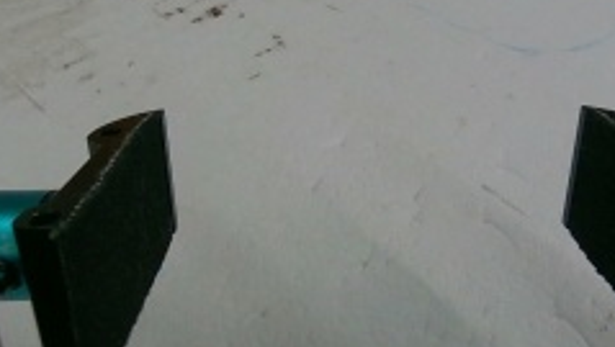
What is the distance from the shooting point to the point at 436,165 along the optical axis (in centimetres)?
16.3

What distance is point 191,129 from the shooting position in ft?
0.567

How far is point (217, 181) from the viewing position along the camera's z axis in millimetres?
158

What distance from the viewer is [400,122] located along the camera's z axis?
0.175 metres

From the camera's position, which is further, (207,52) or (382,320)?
(207,52)

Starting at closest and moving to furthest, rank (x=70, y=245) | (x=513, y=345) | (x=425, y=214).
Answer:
1. (x=70, y=245)
2. (x=513, y=345)
3. (x=425, y=214)

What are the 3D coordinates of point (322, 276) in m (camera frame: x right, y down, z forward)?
(0.004, 0.025, 0.138)

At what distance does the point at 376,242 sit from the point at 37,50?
14.2 cm

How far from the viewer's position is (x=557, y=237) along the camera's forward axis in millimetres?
146

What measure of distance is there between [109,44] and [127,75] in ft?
0.069

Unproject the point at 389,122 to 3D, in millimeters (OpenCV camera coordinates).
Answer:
(26, -16, 175)

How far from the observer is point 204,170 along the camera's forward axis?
16.1 centimetres

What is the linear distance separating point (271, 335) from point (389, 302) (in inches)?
1.13

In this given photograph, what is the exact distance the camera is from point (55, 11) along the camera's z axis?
217 millimetres

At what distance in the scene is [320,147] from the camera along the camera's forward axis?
167mm

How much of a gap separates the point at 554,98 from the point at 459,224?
66 millimetres

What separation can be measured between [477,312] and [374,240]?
0.030 metres

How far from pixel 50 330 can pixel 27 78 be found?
0.147 m

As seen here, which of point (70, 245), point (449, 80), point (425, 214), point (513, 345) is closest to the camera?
point (70, 245)

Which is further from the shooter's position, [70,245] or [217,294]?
[217,294]

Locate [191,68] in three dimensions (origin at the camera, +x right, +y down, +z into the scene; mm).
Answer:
(-40, -37, 193)

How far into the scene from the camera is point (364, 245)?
14.4 centimetres

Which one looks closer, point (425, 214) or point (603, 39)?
point (425, 214)
